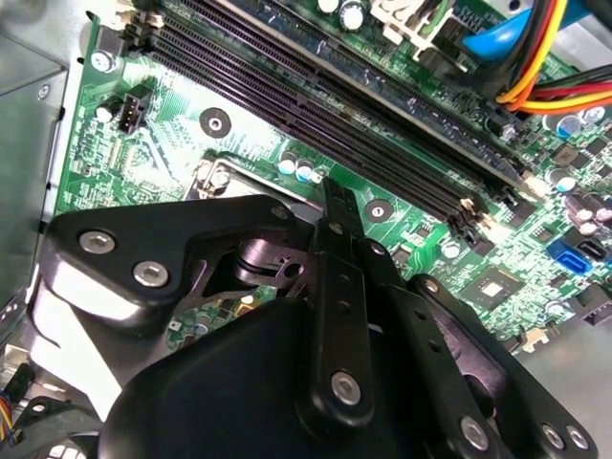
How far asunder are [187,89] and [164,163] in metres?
0.034

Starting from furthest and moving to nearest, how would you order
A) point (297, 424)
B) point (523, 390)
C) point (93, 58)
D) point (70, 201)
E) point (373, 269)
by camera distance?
point (70, 201) > point (93, 58) > point (373, 269) > point (523, 390) > point (297, 424)

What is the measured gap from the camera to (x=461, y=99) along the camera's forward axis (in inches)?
5.24

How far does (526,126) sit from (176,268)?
130 mm

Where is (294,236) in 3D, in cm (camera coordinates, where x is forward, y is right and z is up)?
(11.6, -0.3, -0.3)

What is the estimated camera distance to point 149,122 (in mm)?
146

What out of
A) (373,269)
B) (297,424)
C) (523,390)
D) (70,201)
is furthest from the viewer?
(70,201)

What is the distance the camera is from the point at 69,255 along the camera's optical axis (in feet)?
0.213

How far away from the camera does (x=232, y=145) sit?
14.9 centimetres

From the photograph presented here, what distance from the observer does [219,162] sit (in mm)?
152

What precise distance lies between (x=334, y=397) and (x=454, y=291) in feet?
0.457

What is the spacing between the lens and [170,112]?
142 millimetres

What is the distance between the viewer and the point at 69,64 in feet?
0.471

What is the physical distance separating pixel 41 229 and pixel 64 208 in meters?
0.033

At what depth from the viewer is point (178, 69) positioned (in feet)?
0.420

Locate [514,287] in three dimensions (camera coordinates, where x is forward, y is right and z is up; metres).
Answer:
(0.179, 0.100, -0.029)

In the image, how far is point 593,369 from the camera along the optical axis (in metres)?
0.185

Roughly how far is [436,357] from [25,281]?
0.721ft

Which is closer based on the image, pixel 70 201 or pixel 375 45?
pixel 375 45

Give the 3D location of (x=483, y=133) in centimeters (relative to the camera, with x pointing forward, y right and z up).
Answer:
(14.0, 6.6, 3.5)

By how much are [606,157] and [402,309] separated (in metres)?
0.111

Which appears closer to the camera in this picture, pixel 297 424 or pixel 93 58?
pixel 297 424

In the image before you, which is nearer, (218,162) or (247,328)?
(247,328)
